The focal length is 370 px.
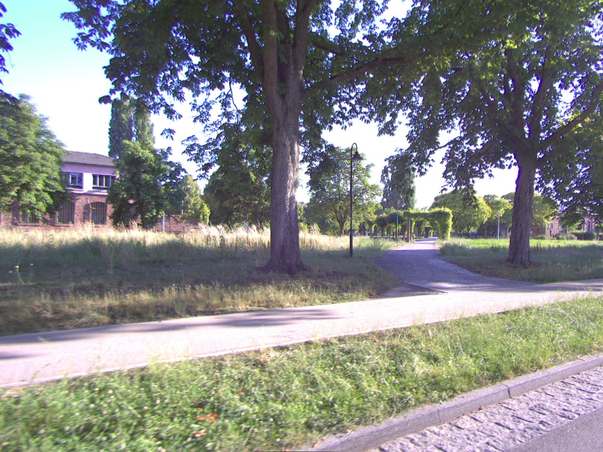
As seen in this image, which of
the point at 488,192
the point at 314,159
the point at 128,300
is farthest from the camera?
the point at 488,192

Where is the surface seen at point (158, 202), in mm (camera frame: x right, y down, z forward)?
(-11345, -1822, 29360)

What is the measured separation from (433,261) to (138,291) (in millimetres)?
11280

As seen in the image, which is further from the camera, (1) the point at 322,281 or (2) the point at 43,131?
(2) the point at 43,131

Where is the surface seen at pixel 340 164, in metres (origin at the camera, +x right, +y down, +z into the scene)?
(4.06, -6.19, 38.60)

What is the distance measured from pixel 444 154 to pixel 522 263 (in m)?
5.07

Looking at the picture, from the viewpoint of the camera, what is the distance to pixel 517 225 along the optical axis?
1387 cm

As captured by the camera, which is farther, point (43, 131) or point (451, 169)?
point (43, 131)

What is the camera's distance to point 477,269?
506 inches

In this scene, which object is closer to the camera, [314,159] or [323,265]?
[323,265]

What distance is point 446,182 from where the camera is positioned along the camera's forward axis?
717 inches

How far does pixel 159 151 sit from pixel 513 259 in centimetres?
2764

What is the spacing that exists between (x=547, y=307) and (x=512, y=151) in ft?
26.3

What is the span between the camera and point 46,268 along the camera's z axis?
1028 cm

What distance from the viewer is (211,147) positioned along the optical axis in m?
11.3

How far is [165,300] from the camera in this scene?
21.7 ft

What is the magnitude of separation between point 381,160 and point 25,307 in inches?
533

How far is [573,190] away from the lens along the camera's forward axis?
1935 centimetres

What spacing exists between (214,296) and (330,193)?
104 feet

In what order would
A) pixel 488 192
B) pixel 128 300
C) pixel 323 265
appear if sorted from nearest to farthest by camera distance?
pixel 128 300 < pixel 323 265 < pixel 488 192

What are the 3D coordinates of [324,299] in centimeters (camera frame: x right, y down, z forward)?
(47, 143, 749)

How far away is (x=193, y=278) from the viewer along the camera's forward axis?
8.08 metres

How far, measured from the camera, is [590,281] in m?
11.2
